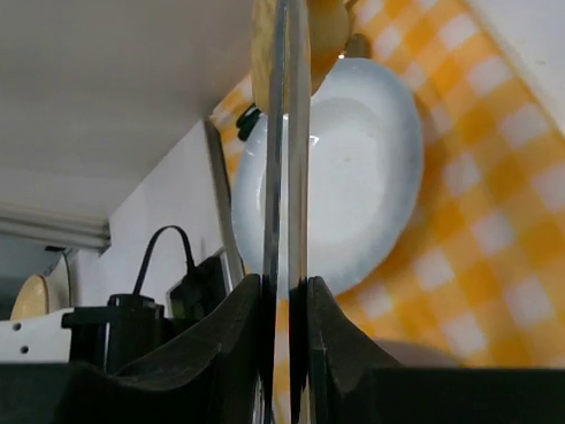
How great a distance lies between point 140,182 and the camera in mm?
684

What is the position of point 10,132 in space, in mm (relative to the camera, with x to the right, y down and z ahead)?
(-321, -94, 547)

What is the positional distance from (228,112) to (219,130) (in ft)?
0.092

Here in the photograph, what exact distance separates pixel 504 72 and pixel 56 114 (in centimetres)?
47.9

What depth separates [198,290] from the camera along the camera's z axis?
1.688 ft

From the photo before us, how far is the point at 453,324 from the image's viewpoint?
29.8cm

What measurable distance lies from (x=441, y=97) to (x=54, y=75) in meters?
0.401

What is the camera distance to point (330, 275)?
35.1 centimetres

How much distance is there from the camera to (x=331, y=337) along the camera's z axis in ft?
0.294

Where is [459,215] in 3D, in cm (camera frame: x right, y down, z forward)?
(12.3, 0.2, 30.8)

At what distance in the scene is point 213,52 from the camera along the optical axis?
0.509 metres

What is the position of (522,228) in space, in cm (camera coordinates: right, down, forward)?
(14.7, 1.0, 26.9)

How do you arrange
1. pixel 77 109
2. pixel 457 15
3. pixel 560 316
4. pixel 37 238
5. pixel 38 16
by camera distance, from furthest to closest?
pixel 37 238, pixel 77 109, pixel 38 16, pixel 457 15, pixel 560 316

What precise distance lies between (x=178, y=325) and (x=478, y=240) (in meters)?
0.290

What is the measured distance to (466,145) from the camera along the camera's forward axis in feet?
1.022

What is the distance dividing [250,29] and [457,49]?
0.799 feet

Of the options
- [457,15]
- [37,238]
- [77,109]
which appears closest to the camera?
[457,15]

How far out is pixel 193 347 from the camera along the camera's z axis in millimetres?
86

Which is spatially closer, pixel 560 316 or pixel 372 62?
pixel 560 316

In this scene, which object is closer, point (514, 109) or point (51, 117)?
point (514, 109)

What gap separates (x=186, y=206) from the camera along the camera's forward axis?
0.578 meters

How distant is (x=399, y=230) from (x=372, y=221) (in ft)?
0.143

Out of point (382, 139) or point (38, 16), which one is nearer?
point (382, 139)
